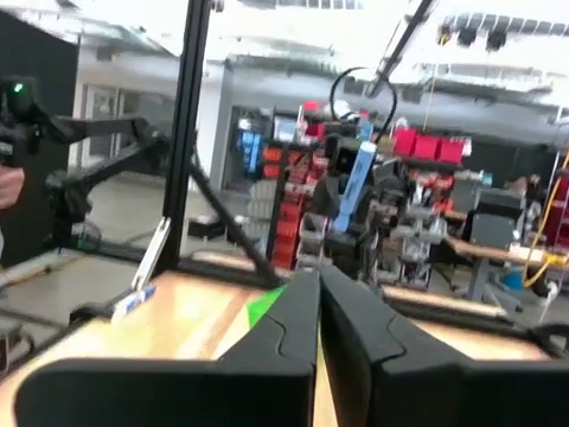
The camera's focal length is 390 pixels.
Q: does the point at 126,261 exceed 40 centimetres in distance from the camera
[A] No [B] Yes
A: [B] Yes
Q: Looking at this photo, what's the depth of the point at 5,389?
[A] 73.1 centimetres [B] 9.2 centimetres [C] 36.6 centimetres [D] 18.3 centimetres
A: [C] 36.6 centimetres
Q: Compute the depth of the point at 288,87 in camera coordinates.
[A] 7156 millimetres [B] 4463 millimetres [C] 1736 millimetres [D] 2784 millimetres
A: [B] 4463 millimetres
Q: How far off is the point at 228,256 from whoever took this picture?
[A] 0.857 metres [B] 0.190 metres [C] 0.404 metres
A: [A] 0.857 metres
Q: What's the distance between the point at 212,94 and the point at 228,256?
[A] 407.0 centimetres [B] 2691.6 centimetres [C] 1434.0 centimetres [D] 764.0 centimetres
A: [A] 407.0 centimetres
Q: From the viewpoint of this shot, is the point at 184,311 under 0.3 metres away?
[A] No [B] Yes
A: [A] No
